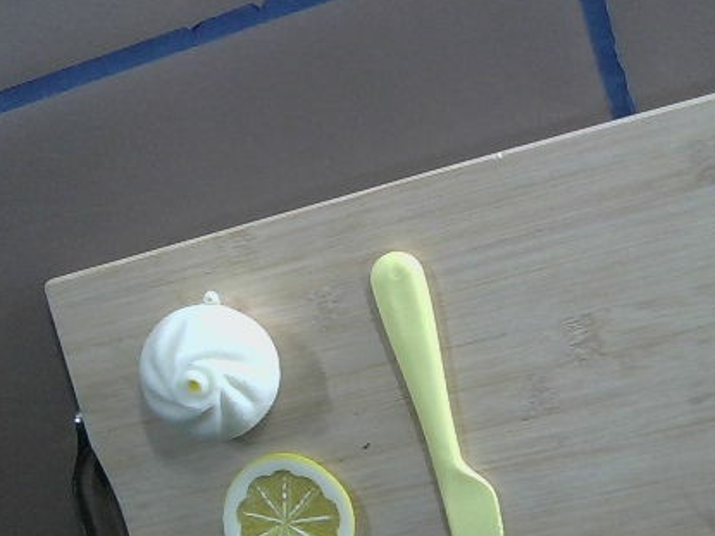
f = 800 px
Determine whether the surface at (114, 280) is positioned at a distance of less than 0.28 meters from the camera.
no
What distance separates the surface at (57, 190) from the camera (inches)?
around 14.5 inches
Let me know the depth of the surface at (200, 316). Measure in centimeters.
around 32.7 centimeters
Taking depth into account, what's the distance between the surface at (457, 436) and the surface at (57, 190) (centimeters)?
around 21.4 centimeters
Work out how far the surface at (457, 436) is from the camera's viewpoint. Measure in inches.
around 13.6 inches
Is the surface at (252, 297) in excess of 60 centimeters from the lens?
no
